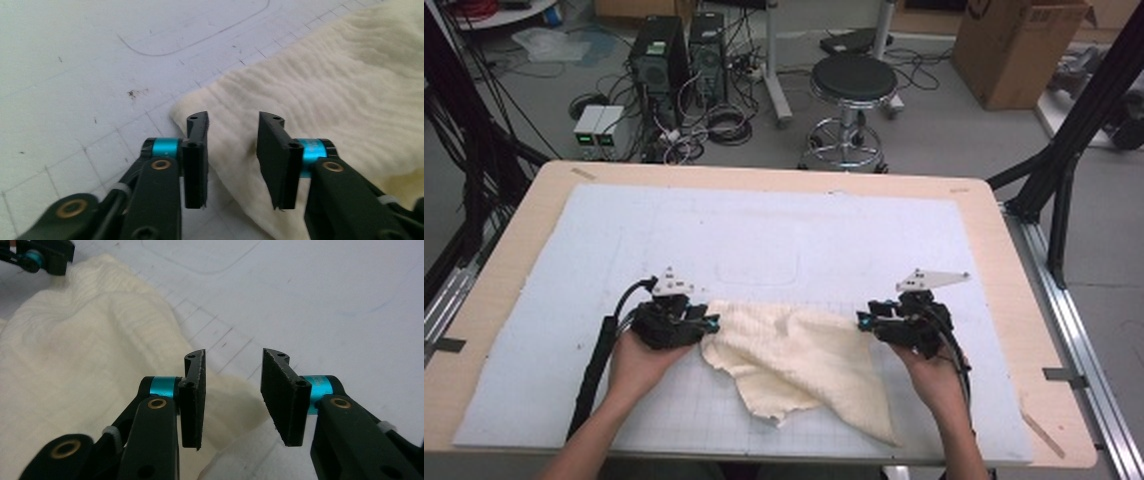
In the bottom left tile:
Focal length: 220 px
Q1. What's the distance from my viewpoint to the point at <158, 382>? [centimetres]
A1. About 8.1 cm.

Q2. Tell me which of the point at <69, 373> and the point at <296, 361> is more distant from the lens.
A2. The point at <69, 373>.

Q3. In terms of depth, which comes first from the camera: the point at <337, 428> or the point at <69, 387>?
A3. The point at <337, 428>.

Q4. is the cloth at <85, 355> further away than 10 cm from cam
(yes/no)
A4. Yes.

